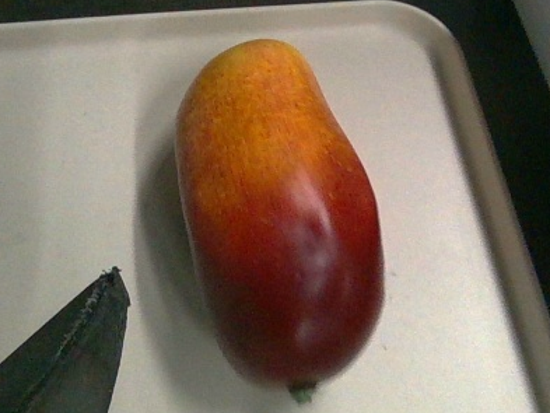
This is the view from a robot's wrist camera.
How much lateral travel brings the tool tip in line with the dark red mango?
Left: 1.6 centimetres.
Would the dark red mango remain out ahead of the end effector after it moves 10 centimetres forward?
No.
